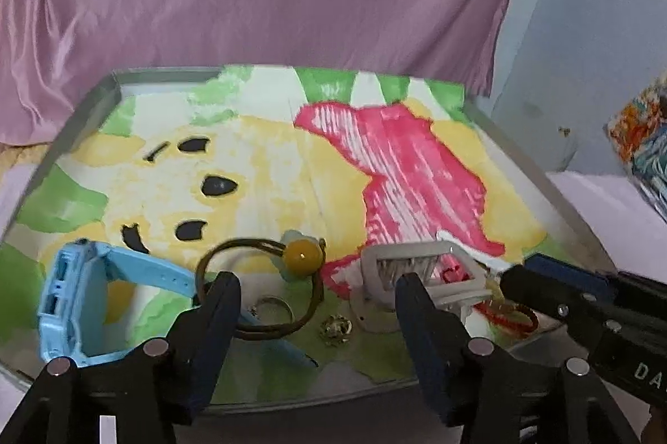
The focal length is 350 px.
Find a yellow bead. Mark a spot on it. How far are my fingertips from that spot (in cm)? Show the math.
Where the fingertips would meet: at (317, 282), depth ≈ 13.1 cm
Yellow bead: at (303, 255), depth ≈ 15.5 cm
Ahead = object depth - fingertip depth = 15.5 - 13.1 = 2.4 cm
Right of the fingertips ≈ -0.7 cm
Down from the fingertips ≈ -0.6 cm
Straight-line distance = sqrt(ahead^2 + right^2 + down^2) = sqrt(2.4^2 + (-0.7)^2 + (-0.6)^2) = 2.6 cm
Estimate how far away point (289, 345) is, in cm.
13.9
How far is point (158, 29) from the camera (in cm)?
70.1
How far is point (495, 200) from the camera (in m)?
0.259
